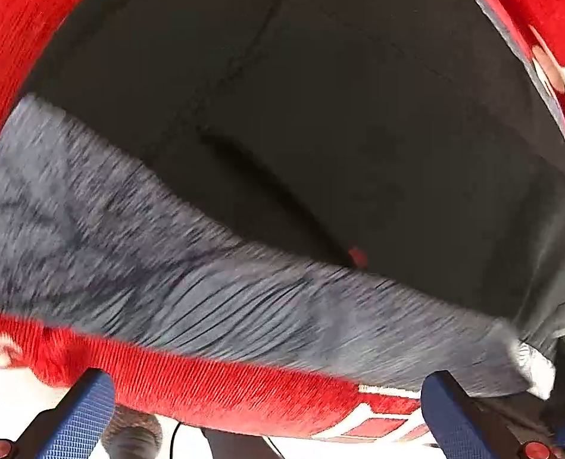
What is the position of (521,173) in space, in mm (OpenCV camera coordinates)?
(192, -49, 250)

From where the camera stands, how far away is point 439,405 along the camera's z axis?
0.092 m

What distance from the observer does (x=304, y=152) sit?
16.5 cm

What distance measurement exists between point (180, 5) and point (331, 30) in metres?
0.085

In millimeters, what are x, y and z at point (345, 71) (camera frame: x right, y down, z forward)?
(34, -85, 182)

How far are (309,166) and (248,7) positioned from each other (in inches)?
3.37

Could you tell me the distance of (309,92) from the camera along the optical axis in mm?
169

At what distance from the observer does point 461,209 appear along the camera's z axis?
0.696ft

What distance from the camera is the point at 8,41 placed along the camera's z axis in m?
0.103

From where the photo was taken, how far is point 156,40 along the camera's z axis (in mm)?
130

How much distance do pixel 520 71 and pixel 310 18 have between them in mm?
268

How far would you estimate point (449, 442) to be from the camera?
0.271ft

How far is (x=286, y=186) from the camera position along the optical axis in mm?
159

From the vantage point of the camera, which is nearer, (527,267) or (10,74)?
(10,74)

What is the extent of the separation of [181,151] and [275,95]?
0.053 m

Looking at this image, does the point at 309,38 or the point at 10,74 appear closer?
the point at 10,74

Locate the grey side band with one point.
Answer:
(174, 276)
